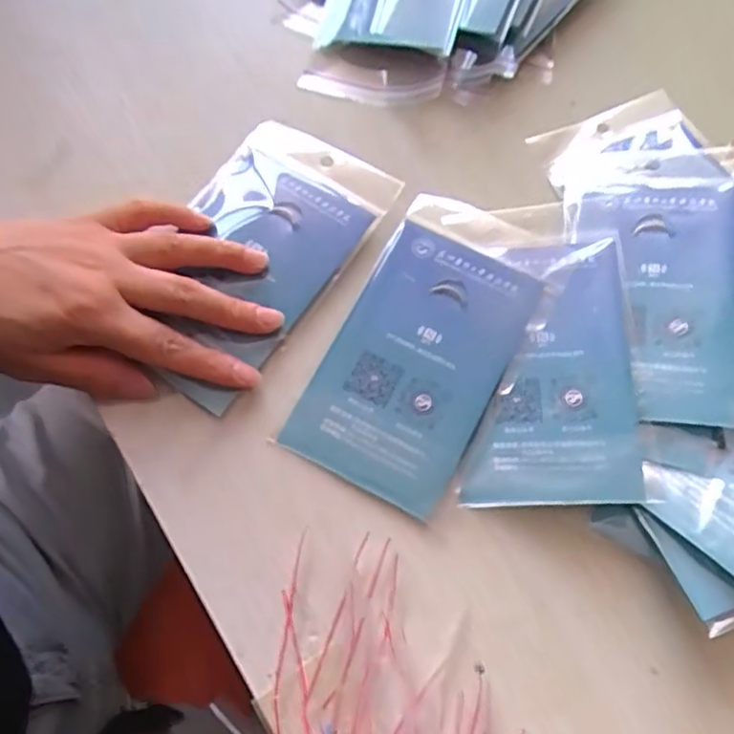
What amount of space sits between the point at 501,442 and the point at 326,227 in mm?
145

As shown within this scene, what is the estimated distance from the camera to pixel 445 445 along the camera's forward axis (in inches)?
12.22

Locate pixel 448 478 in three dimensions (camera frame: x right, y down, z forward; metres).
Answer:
(0.038, 0.052, 0.305)

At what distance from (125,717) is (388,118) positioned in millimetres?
425

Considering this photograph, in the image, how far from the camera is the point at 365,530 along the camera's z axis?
0.960ft

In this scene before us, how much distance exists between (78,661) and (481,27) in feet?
1.51

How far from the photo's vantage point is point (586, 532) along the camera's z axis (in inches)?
11.80

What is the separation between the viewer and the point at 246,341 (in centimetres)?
32.4

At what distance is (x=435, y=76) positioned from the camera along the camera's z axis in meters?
0.38

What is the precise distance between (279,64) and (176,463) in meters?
0.27

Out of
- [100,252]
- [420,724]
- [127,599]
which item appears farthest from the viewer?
[127,599]

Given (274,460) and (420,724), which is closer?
(420,724)

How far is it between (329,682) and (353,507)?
73 mm

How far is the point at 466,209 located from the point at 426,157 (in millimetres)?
58

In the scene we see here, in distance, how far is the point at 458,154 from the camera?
406 mm

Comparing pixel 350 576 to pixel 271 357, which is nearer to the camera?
pixel 350 576

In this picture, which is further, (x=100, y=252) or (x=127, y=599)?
(x=127, y=599)

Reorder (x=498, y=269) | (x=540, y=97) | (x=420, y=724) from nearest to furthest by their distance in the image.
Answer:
(x=420, y=724) → (x=498, y=269) → (x=540, y=97)

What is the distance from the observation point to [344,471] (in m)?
0.31

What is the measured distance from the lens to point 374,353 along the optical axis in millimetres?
323

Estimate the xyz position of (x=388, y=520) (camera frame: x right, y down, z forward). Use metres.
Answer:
(0.010, 0.069, 0.296)

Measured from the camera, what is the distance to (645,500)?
0.29 meters

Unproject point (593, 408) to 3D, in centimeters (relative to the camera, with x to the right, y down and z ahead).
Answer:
(10.7, 2.0, 30.9)
